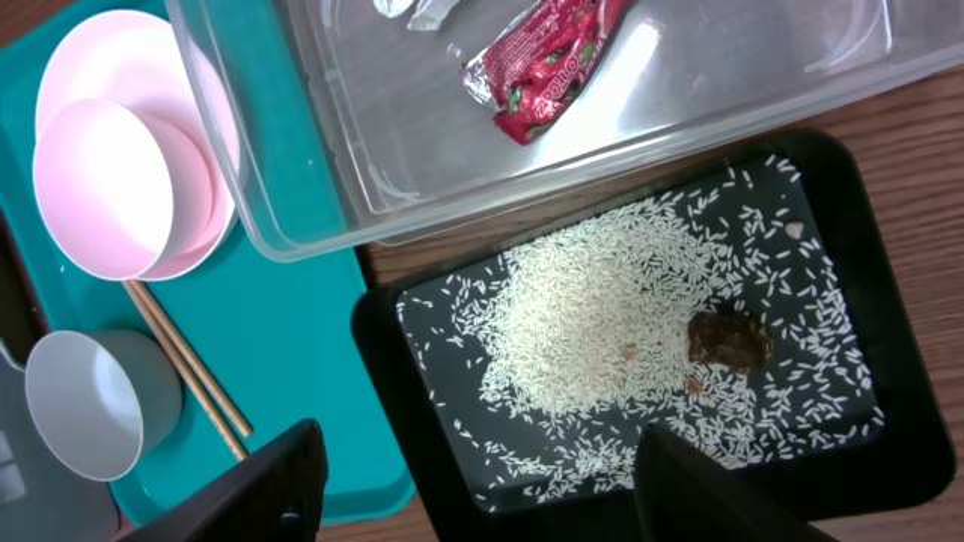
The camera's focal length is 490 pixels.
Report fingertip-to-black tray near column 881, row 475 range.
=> 269 mm
